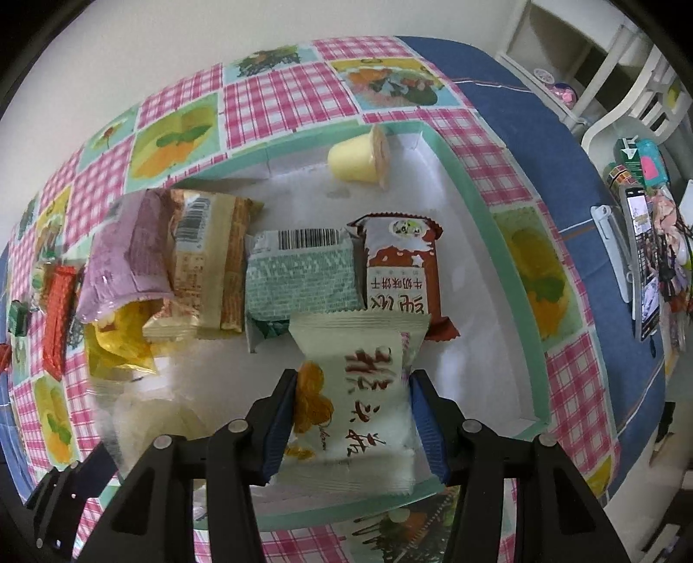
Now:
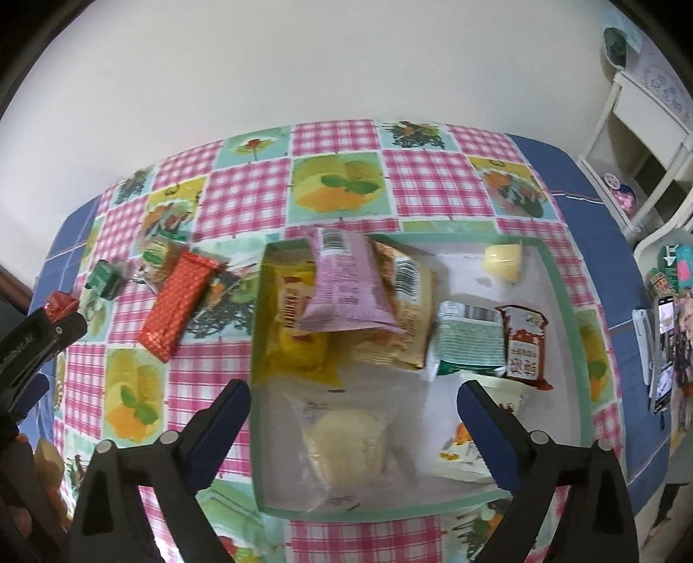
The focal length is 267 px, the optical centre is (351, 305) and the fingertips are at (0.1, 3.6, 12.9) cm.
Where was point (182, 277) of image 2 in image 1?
[56, 293]
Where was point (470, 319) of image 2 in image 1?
[290, 250]
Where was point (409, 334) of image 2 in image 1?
[193, 295]
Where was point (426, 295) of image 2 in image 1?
[221, 234]
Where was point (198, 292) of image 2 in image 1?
[67, 303]
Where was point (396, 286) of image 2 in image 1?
[176, 236]
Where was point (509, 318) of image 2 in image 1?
[365, 235]
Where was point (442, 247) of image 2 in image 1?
[272, 166]
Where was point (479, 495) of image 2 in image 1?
[375, 499]
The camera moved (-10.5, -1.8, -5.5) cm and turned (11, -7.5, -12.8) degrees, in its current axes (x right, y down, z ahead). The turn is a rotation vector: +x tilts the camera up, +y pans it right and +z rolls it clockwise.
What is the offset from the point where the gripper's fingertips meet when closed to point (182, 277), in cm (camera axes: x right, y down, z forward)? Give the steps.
In image 1: (56, 293)
Lens distortion: too large to triangulate
Depth ≈ 25.0 cm
Right of the camera ≈ -18.5 cm
Down from the camera ≈ -3.0 cm
Offset = (right, down, depth) - fingertips = (-18.5, -3.0, 25.0) - (0.1, 3.6, 12.9) = (-18.6, -6.6, 12.1) cm
Is that point where the fingertips would close? no
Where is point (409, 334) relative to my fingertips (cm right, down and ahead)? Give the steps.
In image 1: (193, 295)
Lens distortion: too large to triangulate
Depth ≈ 18.6 cm
Right of the camera ≈ 4.2 cm
Down from the camera ≈ 2.1 cm
Offset = (right, down, depth) - fingertips = (4.2, 2.1, 18.6) - (0.1, 3.6, 12.9) = (4.1, -1.5, 5.7) cm
Is that point where the fingertips would close? no
